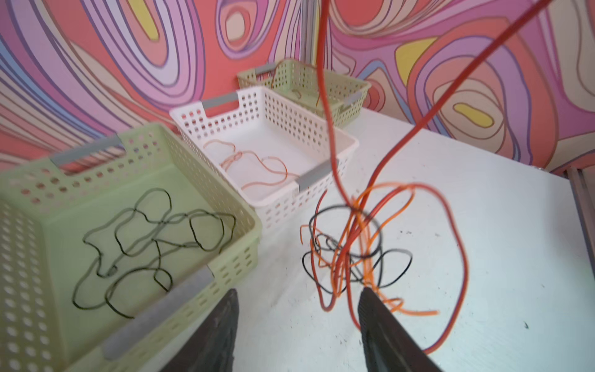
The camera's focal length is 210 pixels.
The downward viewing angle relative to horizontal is 44°.
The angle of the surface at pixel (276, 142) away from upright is 88°.
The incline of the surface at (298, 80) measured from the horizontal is 86°.
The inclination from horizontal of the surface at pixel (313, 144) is 86°.
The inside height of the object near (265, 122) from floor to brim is 8 cm.
